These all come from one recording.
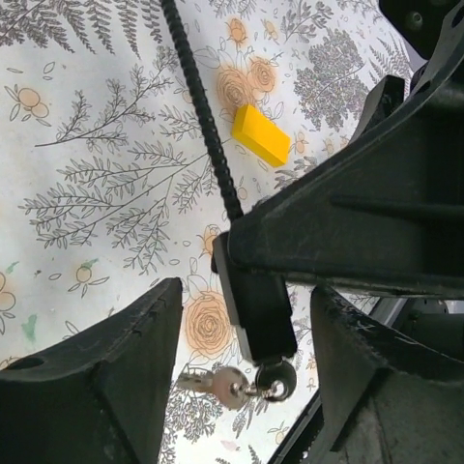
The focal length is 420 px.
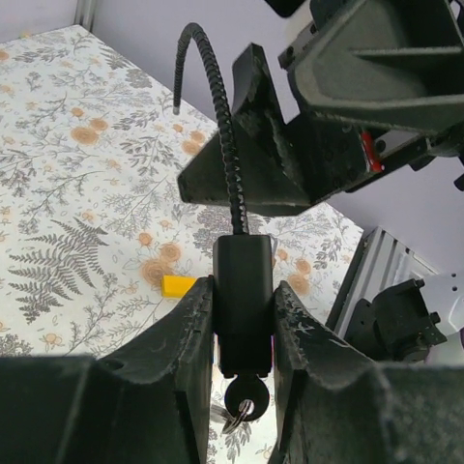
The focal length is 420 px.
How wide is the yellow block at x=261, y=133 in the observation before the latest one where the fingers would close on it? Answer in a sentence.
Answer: That'd be about 2.8 centimetres.
